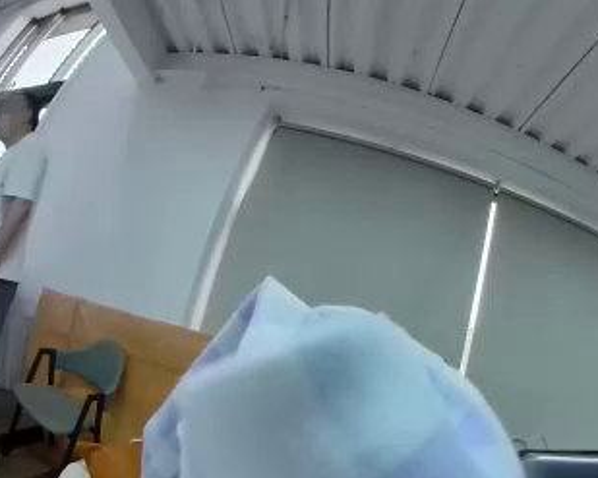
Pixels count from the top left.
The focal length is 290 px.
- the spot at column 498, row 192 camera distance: 1.8 metres
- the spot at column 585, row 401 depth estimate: 1.2 metres
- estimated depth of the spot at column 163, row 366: 1.6 metres
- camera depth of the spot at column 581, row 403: 1.2 metres
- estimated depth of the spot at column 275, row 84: 2.1 metres
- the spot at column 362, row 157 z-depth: 2.1 metres
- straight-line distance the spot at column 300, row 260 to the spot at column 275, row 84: 1.2 metres
